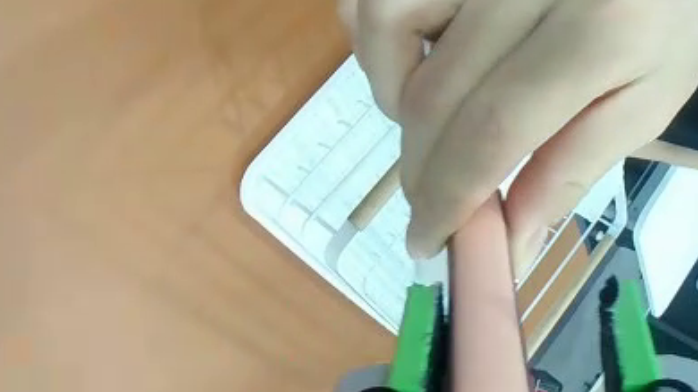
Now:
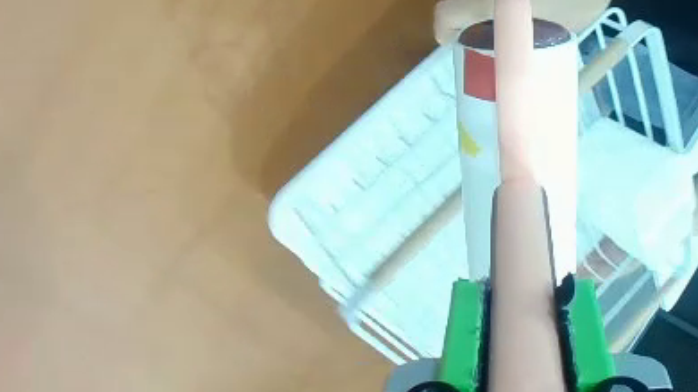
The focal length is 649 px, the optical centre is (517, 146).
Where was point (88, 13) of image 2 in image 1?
[89, 10]
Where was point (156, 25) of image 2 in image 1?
[157, 24]
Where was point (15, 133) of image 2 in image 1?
[14, 128]
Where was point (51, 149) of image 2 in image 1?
[49, 145]
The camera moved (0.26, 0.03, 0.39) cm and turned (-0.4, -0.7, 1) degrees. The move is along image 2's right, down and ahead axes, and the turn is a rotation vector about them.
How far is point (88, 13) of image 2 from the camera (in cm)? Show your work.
In image 1: (89, 10)
Lens distortion: too large to triangulate
Estimated depth ≈ 33.7 cm
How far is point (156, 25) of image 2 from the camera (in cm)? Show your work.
In image 1: (157, 24)
Lens distortion: too large to triangulate
Estimated depth ≈ 38.1 cm
